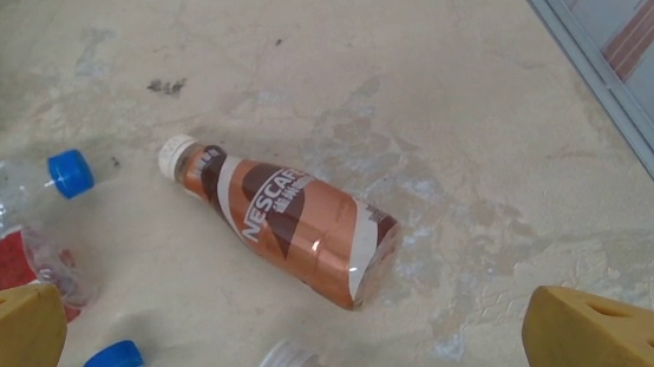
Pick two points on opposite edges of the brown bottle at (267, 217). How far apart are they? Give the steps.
Physical size ≈ 5.3 cm
Opposite edges: (250, 249), (295, 170)
Apparent size = √((295 - 250)² + (249 - 170)²) = 91 px
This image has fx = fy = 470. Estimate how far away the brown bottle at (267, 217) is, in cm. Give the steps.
Distance = focal length × physical size / apparent size = 470 × 5.3 / 91 = 27.4 cm
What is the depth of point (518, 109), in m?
0.35
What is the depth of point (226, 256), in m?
0.31
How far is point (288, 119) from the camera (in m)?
0.36
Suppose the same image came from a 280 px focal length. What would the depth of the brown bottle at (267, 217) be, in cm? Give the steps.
Distance = focal length × physical size / apparent size = 280 × 5.3 / 91 = 16.3 cm
